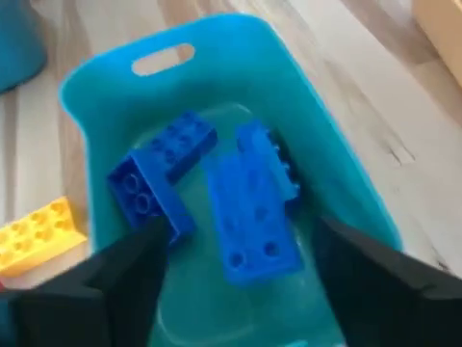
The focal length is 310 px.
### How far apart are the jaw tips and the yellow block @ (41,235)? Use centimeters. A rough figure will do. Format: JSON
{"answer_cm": 18}

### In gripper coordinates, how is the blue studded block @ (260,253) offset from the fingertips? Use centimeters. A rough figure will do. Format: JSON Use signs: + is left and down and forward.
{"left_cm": -1, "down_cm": 4, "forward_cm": 4}

